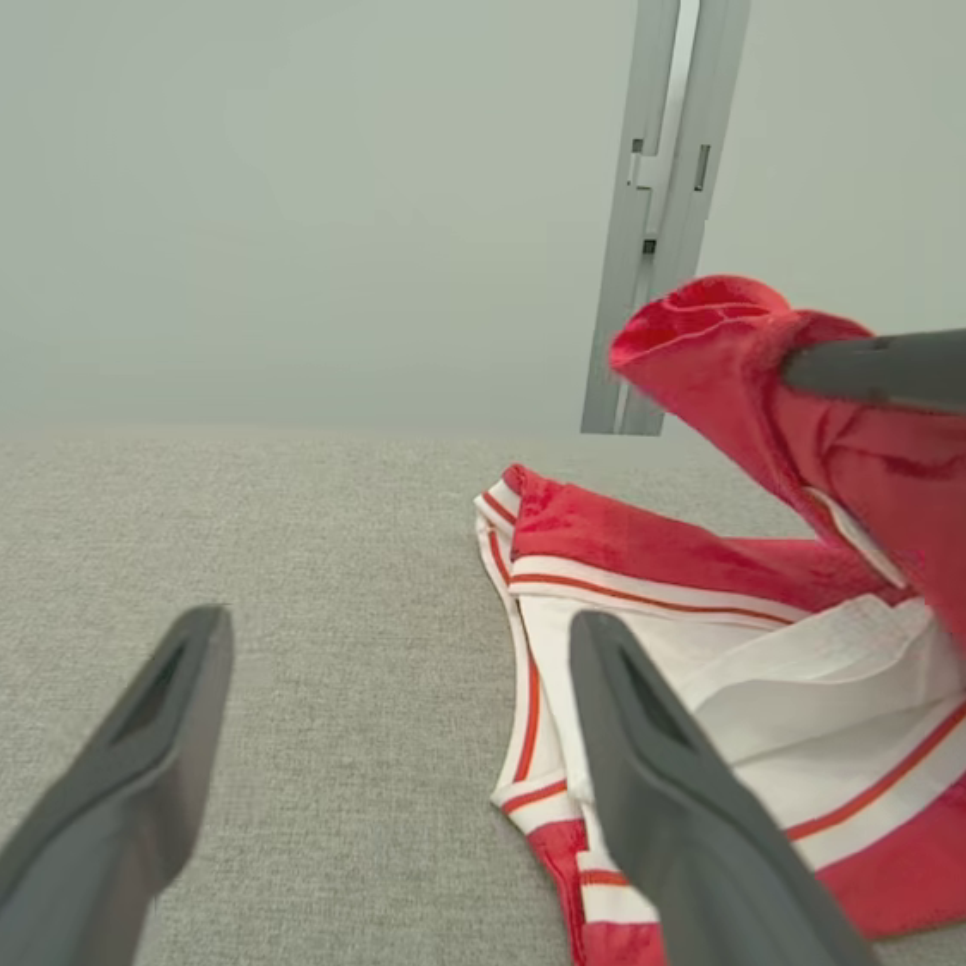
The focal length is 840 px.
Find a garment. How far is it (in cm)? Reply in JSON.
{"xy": [944, 681], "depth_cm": 25.9}
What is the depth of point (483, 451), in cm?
47.1
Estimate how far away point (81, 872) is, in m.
0.068
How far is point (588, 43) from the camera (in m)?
0.644
